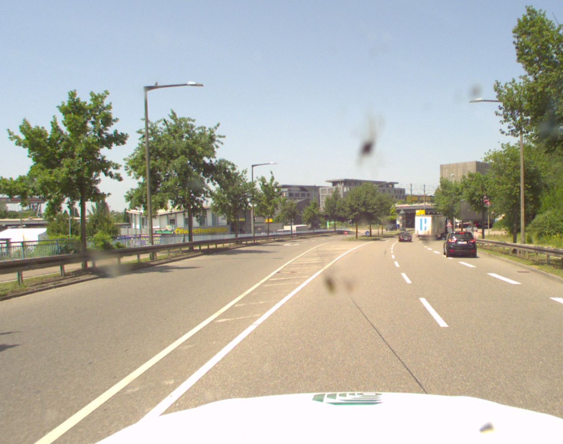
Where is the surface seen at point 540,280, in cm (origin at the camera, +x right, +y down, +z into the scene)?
(811, 180, 1234)

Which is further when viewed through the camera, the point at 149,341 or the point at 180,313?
the point at 180,313

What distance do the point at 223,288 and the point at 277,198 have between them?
140 ft

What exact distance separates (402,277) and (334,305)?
6.03 m

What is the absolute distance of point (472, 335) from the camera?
19.4 ft

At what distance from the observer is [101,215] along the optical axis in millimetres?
60453

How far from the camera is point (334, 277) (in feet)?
46.6

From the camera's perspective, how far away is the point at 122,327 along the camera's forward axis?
24.3 ft

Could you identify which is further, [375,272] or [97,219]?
[97,219]

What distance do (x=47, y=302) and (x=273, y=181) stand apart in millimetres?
44498

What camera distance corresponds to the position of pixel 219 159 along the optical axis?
1150 inches

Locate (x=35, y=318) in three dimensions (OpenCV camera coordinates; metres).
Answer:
(-4.44, 1.76, 8.58)

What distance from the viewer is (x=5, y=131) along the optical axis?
16617 mm

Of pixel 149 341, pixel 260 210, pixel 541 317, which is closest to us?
pixel 149 341

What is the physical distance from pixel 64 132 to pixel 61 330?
10.8 m

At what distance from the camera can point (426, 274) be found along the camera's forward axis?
14.9 metres

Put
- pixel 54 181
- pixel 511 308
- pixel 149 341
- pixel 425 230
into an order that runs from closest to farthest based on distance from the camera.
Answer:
pixel 149 341 → pixel 511 308 → pixel 54 181 → pixel 425 230

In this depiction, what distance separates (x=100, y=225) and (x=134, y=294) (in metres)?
51.4

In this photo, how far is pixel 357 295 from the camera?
401 inches

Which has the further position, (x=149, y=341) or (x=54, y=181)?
(x=54, y=181)

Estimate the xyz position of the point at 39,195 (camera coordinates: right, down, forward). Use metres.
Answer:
(-7.68, -0.84, 15.15)

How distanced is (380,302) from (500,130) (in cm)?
954

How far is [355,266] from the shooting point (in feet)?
61.3
